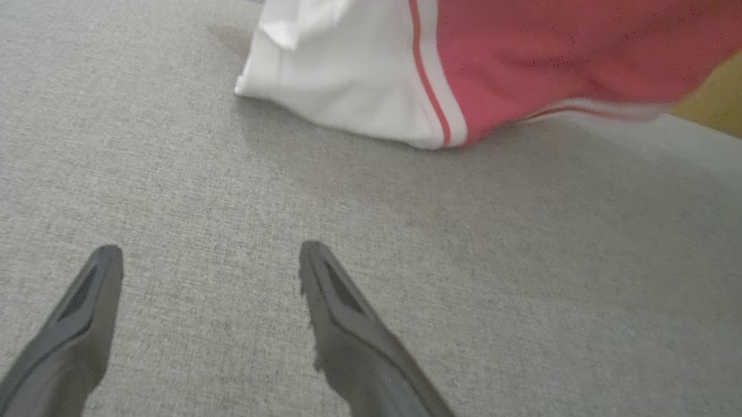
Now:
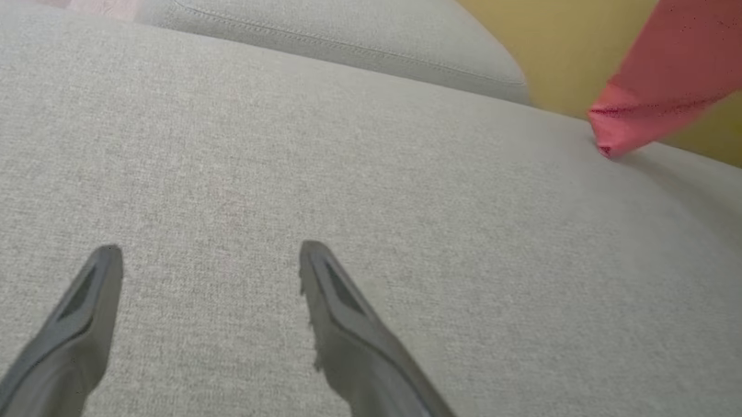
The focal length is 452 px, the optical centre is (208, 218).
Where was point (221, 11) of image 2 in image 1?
out of view
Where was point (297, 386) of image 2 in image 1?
[419, 334]
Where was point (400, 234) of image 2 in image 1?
[515, 209]
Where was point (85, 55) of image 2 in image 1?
[199, 23]
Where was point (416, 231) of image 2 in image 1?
[531, 207]
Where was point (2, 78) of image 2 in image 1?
[128, 39]
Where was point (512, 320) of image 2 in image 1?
[630, 300]
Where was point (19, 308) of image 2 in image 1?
[163, 237]
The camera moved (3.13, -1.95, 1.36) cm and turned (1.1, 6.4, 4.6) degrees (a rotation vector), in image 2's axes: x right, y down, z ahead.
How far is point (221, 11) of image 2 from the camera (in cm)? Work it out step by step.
Same point in image 1: out of view, so can't triangulate
Depth by eye ≈ 54.5 cm
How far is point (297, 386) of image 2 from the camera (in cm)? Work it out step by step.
Same point in image 1: (419, 334)
Lens distortion: small
With the camera's turn undone = (419, 334) rotated by (-1.1, -6.4, -4.6) degrees = (370, 323)
Shift in x = 370 − 297 = 73 px
Pixels from centre = 370 − 208 = 162 px
Depth = (focal length × move right − pixels from centre × move ahead) ÷ shift = (452 × 3.13 − 162 × 1.36) ÷ 73 = (1414.76 − 220.32) ÷ 73 = 1194.44 ÷ 73 = 16.4 cm
